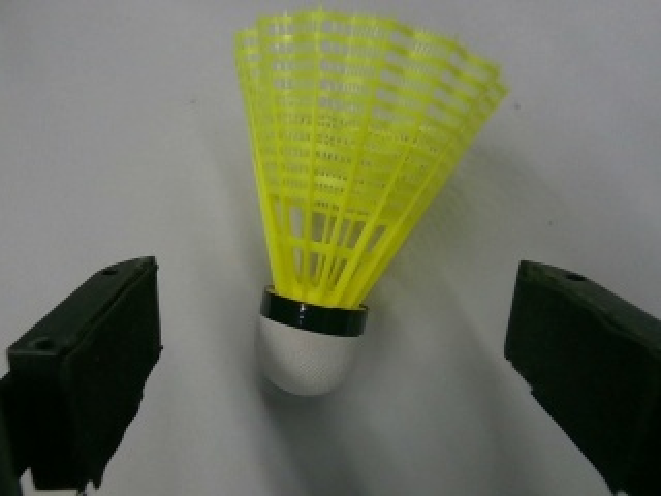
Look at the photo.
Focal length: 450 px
The distance between the camera and pixel [296, 244] comes out to 10.4 centimeters.
From the viewpoint of this photo, pixel [186, 282] is 13.3 centimeters away.
The camera sees pixel [120, 385] at a depth of 7.1 centimeters.
From where the picture was taken, pixel [19, 300] is about 13.6 centimeters away.
Of pixel [189, 42] and pixel [131, 238], the one in front from the camera's view is pixel [131, 238].
The vector from pixel [186, 282] to pixel [137, 166] has a length of 4.6 centimeters.
From the viewpoint of this photo, pixel [137, 166] is 14.6 centimeters away.
Straight-line distance, pixel [296, 244] to pixel [120, 385]: 4.8 centimeters.
